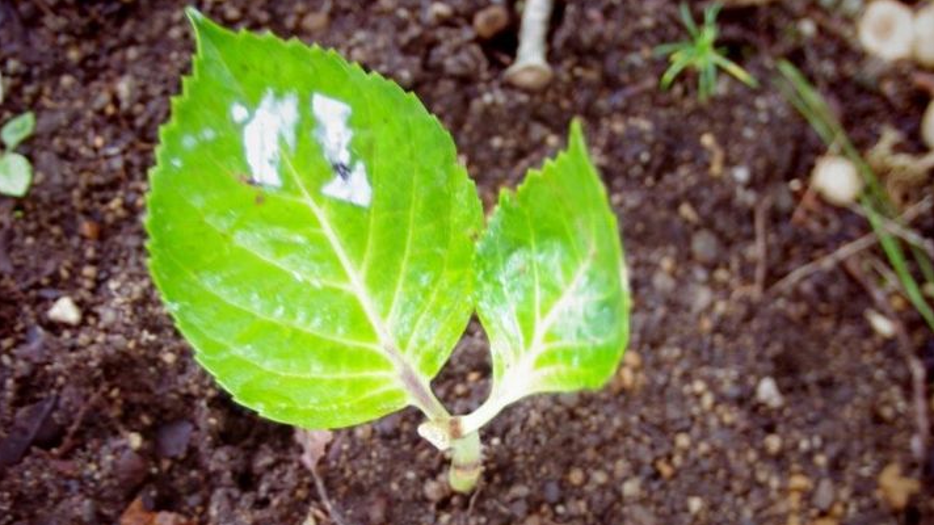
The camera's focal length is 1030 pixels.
In this image, the depth of the smaller green leaf near [551, 281] is roughly 21 cm.
In the real scene, the green seedling near [369, 250] and the smaller green leaf near [551, 281] are separated by 4 cm, point to point.
The actual length of the green seedling near [369, 250] is close to 10 cm.
